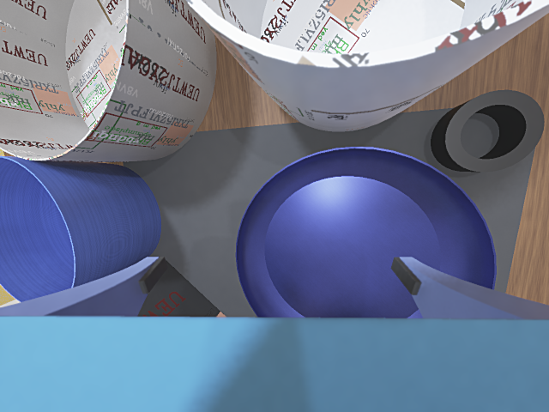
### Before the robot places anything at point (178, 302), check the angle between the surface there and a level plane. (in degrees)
90

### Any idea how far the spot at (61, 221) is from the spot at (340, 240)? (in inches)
12.6

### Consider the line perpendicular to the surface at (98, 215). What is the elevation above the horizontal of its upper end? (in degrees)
2

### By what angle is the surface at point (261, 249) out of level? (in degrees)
22

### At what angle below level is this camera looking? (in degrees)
72

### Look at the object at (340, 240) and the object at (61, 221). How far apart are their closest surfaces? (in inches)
4.1

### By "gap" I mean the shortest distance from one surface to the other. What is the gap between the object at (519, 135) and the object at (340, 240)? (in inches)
0.4

